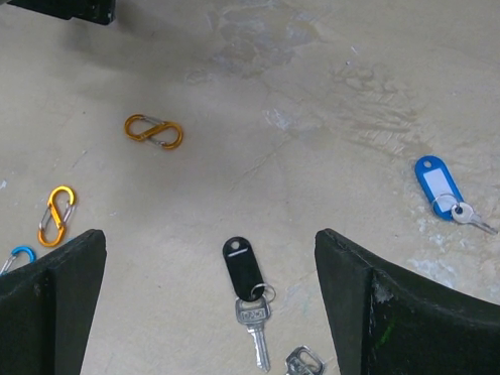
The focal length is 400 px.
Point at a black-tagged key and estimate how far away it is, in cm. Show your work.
Location: (242, 265)
Endpoints: (233, 238), (254, 300)
Apparent size = sqrt((254 - 233)**2 + (300 - 238)**2) = 65 px
Actual size ~ 4.8 cm
Depth = focal length * actual size / apparent size = 400 * 4.8 / 65 = 29.5 cm
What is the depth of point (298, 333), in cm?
27.8
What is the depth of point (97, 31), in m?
0.363
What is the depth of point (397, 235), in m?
0.280
